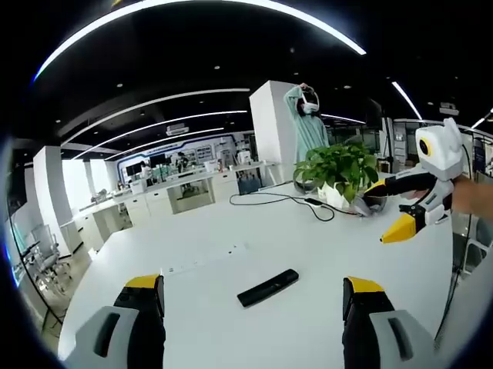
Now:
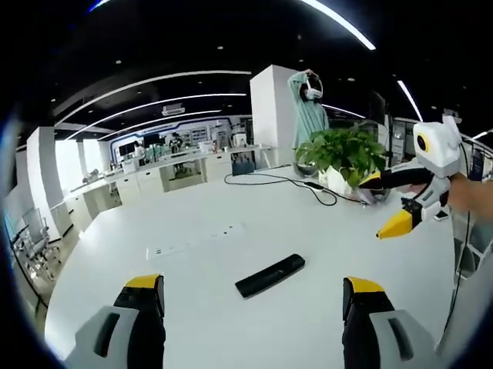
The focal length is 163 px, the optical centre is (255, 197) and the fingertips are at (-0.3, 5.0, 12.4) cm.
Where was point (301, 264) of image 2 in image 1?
[295, 277]
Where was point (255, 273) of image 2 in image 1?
[255, 286]
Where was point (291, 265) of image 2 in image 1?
[286, 279]
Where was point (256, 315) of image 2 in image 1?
[255, 323]
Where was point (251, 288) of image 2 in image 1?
[251, 299]
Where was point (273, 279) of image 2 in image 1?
[270, 291]
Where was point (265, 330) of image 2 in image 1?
[261, 334]
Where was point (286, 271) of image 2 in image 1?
[282, 284]
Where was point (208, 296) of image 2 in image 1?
[213, 307]
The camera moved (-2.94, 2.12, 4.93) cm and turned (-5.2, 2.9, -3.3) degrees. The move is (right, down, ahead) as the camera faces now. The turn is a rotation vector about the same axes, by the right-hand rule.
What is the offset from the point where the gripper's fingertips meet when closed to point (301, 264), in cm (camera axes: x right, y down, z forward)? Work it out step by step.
Same point in image 1: (295, 277)
Lens distortion: significant, but it mostly cancels in the depth
Without the rotation = (295, 277) rotated by (5.2, -2.9, 3.3) degrees = (281, 260)
Parallax in x = 281 − 301 = -20 px
Pixels from centre = 281 − 255 = 26 px
Depth = (focal length × move right − pixels from centre × move ahead) ÷ parallax = (163 × (-2.94) − 26 × 4.93) ÷ (-20) = (-479.22 − 128.18) ÷ (-20) = -607.4 ÷ (-20) = 30.4 cm
Right of the camera ≈ 9.4 cm
Down from the camera ≈ 13.6 cm
From the fingertips = (right, down, depth) − fingertips = (9.4, 13.6, 30.4) − (-0.3, 5.0, 12.4) = (9.7, 8.6, 18.0) cm
Between the fingers? no
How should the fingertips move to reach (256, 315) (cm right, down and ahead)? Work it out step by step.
Same point in image 1: (255, 323)
Lens distortion: too large to triangulate
Estimated depth ≈ 21.7 cm
Right of the camera ≈ 0.1 cm
Down from the camera ≈ 19.4 cm
From the fingertips = (right, down, depth) − fingertips = (0.1, 19.4, 21.7) − (-0.3, 5.0, 12.4) = (0.4, 14.4, 9.3) cm
Between the fingers? no
